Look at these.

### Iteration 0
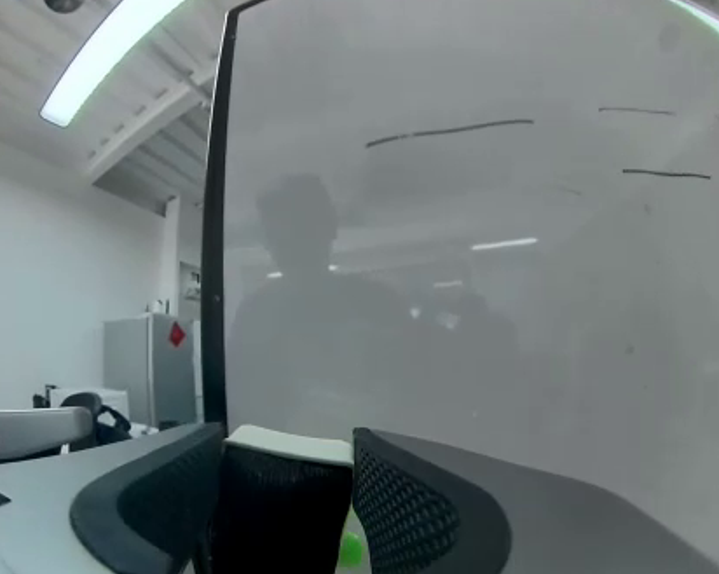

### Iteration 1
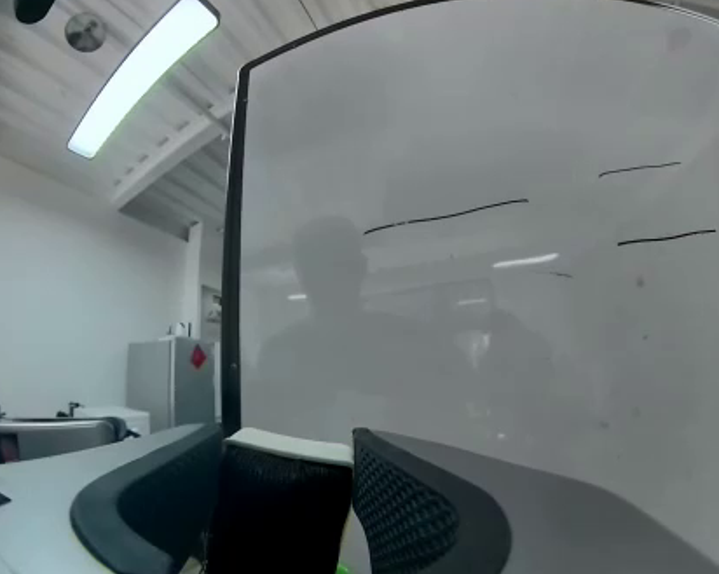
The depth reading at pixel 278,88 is 0.290 m.
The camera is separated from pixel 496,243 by 0.184 m.
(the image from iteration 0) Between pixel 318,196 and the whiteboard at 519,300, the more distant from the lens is pixel 318,196.
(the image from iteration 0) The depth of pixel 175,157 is 1.880 m.
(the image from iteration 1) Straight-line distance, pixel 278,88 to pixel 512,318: 0.365 m.
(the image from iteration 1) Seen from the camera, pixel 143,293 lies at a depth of 1.890 m.
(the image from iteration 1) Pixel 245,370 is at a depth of 0.197 m.
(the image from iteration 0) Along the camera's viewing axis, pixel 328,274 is 0.164 m out.
